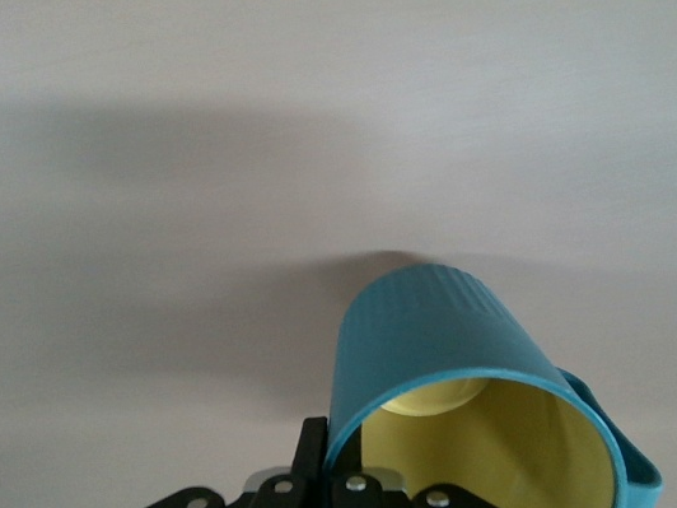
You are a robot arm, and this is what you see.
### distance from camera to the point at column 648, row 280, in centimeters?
24.3 cm.

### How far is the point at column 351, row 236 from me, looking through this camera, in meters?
0.233 m.

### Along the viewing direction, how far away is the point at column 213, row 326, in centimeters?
24.2 cm.

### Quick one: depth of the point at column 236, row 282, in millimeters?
237 mm.

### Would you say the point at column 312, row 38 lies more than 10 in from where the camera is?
Nope.

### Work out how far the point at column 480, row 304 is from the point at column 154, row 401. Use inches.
6.7 in.

